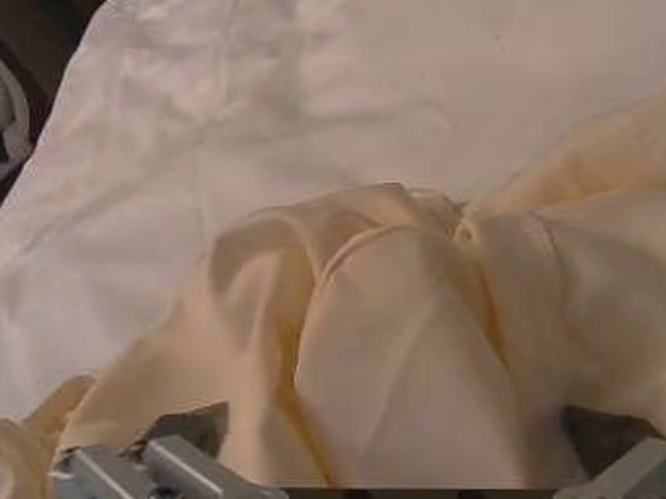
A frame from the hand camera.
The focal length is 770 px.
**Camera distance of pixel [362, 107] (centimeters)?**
Pixel [362, 107] sits about 50.9 cm away.

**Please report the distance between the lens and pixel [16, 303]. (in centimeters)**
Pixel [16, 303] sits about 65.6 cm away.

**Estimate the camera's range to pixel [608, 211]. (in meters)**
That's 0.229 m.

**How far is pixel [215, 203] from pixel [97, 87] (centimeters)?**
I get 64.8 cm.

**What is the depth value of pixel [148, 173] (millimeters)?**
Close to 650 mm.

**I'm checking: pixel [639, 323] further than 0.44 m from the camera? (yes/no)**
no

